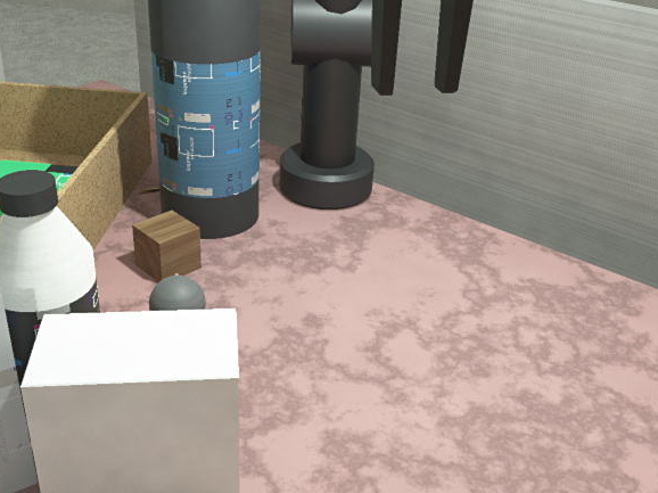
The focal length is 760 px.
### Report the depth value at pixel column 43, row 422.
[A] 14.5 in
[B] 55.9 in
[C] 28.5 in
A

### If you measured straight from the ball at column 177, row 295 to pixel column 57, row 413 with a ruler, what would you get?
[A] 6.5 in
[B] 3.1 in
A

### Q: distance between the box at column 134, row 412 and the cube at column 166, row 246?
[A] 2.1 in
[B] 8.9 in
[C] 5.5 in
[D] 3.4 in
B

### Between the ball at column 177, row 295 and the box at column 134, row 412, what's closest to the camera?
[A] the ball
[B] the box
B

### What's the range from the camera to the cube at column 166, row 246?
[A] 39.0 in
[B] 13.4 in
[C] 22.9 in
C

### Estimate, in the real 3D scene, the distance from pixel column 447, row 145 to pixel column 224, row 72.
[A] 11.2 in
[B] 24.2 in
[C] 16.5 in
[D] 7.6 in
A

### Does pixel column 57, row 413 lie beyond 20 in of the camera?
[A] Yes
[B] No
B

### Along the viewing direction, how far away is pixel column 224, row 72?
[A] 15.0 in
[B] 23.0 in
B

